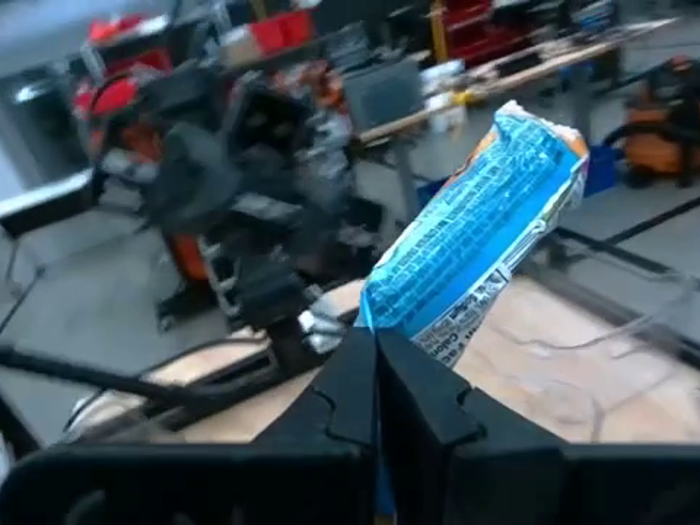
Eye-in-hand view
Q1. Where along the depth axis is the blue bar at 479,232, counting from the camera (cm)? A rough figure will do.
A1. 11 centimeters.

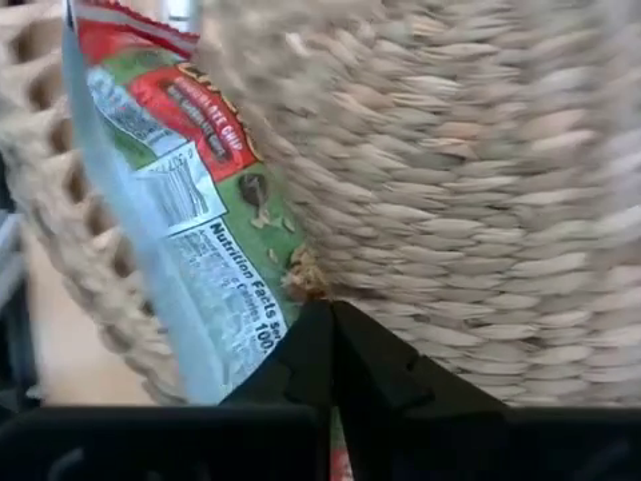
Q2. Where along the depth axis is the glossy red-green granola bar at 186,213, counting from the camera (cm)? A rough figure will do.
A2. 10 centimeters.

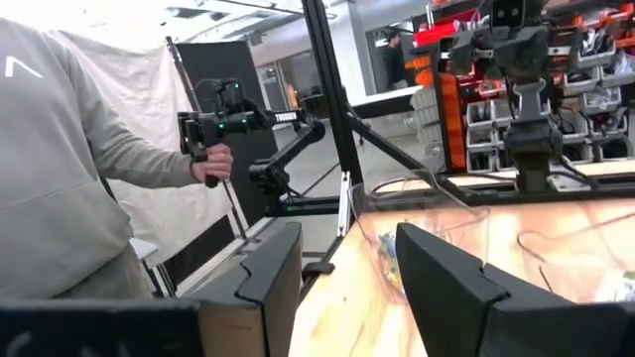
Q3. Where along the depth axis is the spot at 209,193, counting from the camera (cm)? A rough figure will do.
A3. 256 centimeters.

